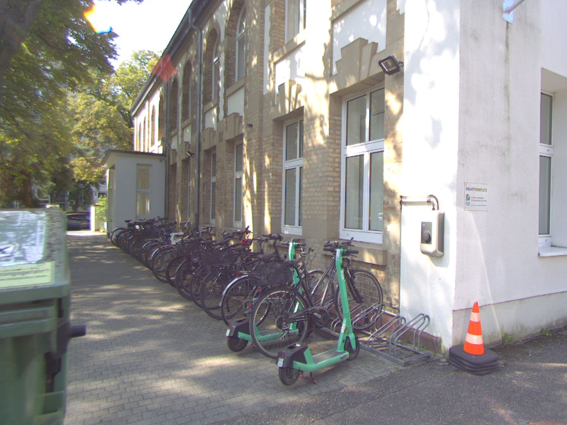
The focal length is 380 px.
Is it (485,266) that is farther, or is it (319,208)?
(319,208)

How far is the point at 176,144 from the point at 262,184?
27.1 feet

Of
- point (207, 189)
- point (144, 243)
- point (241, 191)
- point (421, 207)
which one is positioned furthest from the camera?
point (207, 189)

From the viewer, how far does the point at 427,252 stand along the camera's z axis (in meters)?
4.10

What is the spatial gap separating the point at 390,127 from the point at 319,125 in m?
1.56

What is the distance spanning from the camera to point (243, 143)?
29.5ft

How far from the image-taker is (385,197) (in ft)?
16.1

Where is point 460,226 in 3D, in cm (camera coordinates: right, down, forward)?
(187, 14, 390)

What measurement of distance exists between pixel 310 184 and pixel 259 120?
2.50 meters

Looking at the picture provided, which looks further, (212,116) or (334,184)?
(212,116)

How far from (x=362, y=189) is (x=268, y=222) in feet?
9.42

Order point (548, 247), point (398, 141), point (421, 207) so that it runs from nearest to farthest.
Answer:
point (421, 207), point (398, 141), point (548, 247)

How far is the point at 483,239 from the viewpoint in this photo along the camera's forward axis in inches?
162

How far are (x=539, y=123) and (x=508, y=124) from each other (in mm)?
1910

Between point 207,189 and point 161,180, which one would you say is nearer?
point 207,189

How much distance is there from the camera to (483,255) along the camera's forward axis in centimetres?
408

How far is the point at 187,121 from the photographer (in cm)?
1400

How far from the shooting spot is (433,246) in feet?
12.9

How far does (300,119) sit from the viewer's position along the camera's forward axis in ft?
22.4

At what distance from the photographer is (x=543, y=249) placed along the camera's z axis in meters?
5.33

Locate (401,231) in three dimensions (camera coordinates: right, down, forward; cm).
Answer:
(141, 22, 447)

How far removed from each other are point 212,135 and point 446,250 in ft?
28.6

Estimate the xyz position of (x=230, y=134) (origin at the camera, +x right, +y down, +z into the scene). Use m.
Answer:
(-1.37, -1.96, 10.09)
